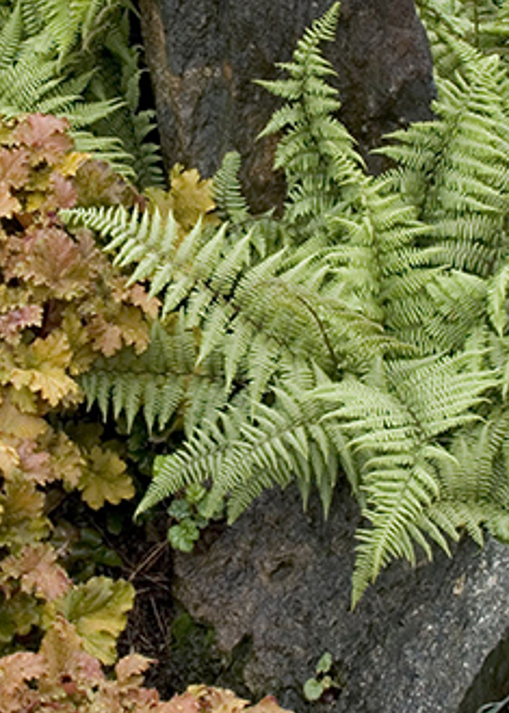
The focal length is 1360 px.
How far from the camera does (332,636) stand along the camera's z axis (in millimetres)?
3157

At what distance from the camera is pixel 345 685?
310cm

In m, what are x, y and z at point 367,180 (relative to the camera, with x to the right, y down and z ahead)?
(0.29, -0.46, 3.53)

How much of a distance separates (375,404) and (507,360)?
0.40 metres

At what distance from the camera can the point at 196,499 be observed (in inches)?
130

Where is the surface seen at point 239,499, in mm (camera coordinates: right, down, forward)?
(-36, 332, 3203)

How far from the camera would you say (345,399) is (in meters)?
3.12

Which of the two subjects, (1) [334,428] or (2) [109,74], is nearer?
(1) [334,428]

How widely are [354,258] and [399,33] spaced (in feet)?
2.23

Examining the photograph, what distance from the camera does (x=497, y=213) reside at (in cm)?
355

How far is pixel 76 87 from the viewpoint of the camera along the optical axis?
3747 mm

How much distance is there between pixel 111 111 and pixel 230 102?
14.4 inches

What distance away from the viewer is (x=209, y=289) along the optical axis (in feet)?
10.7

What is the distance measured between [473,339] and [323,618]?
77 cm

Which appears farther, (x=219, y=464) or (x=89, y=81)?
(x=89, y=81)

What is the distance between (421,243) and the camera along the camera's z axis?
3.64 meters

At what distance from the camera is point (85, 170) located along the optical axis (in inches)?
134

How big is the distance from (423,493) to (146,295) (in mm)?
814

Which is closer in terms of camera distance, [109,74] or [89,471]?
[89,471]

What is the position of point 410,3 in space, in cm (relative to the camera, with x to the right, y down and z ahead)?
(42, -95, 364)

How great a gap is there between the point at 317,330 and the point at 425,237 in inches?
21.9
